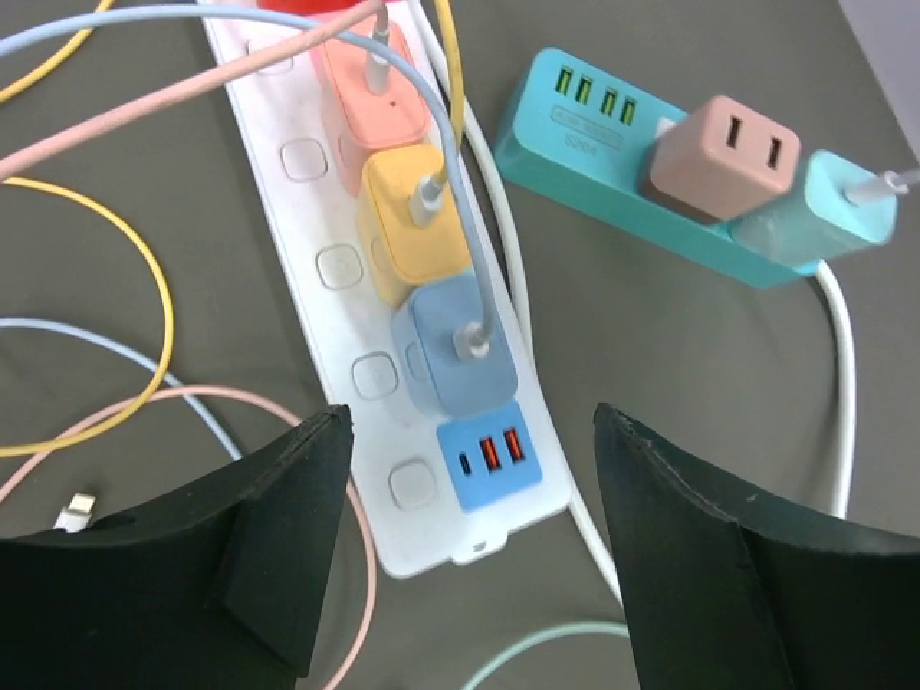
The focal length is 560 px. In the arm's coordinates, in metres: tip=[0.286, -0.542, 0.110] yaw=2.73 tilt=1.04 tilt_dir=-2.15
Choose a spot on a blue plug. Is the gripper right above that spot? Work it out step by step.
Blue plug: pixel (457, 345)
Spot straight below the gripper: (455, 419)
Offset right in the image ~ 0.000 m
Offset up in the image ~ 0.021 m
Image right, in the arm's axes = (cos(yaw), sin(yaw)) = (cos(2.73), sin(2.73)) = (-0.916, 0.400)
Image up, in the arm's axes = (-sin(yaw), cos(yaw)) = (-0.400, -0.916)
Move = offset right * image right + offset up * image up = 0.000 * (-0.916, 0.400) + 0.021 * (-0.400, -0.916) = (-0.008, -0.019) m
New position = tip + move = (0.286, -0.542) + (-0.008, -0.019) = (0.278, -0.561) m
Length of the move = sqrt((-0.008)**2 + (-0.019)**2) = 0.021 m
Lined up (within 0.02 m)? 0.021 >= 0.02, so no
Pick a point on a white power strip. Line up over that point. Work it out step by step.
White power strip: pixel (324, 272)
Spot straight below the gripper: (455, 419)
Offset right in the image ~ -0.039 m
Offset up in the image ~ 0.053 m
Image right, in the arm's axes = (cos(yaw), sin(yaw)) = (cos(2.73), sin(2.73)) = (-0.916, 0.400)
Image up, in the arm's axes = (-sin(yaw), cos(yaw)) = (-0.400, -0.916)
Move = offset right * image right + offset up * image up = -0.039 * (-0.916, 0.400) + 0.053 * (-0.400, -0.916) = (0.015, -0.064) m
New position = tip + move = (0.286, -0.542) + (0.015, -0.064) = (0.301, -0.606) m
Length of the move = sqrt(0.015**2 + (-0.064)**2) = 0.066 m
Lined up already (within 0.02 m)? 0.066 >= 0.02, so no
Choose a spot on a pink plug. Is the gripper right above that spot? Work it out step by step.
Pink plug: pixel (371, 89)
Spot straight below the gripper: (455, 419)
Offset right in the image ~ -0.028 m
Offset up in the image ~ 0.098 m
Image right, in the arm's axes = (cos(yaw), sin(yaw)) = (cos(2.73), sin(2.73)) = (-0.916, 0.400)
Image up, in the arm's axes = (-sin(yaw), cos(yaw)) = (-0.400, -0.916)
Move = offset right * image right + offset up * image up = -0.028 * (-0.916, 0.400) + 0.098 * (-0.400, -0.916) = (-0.014, -0.101) m
New position = tip + move = (0.286, -0.542) + (-0.014, -0.101) = (0.272, -0.643) m
Length of the move = sqrt((-0.014)**2 + (-0.101)**2) = 0.102 m
Lined up (within 0.02 m)? 0.102 >= 0.02, so no
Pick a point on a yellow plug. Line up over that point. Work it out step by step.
Yellow plug: pixel (414, 214)
Spot straight below the gripper: (455, 419)
Offset right in the image ~ -0.014 m
Offset up in the image ~ 0.059 m
Image right, in the arm's axes = (cos(yaw), sin(yaw)) = (cos(2.73), sin(2.73)) = (-0.916, 0.400)
Image up, in the arm's axes = (-sin(yaw), cos(yaw)) = (-0.400, -0.916)
Move = offset right * image right + offset up * image up = -0.014 * (-0.916, 0.400) + 0.059 * (-0.400, -0.916) = (-0.011, -0.060) m
New position = tip + move = (0.286, -0.542) + (-0.011, -0.060) = (0.275, -0.602) m
Length of the move = sqrt((-0.011)**2 + (-0.060)**2) = 0.061 m
Lined up already (within 0.02 m)? 0.061 >= 0.02, so no
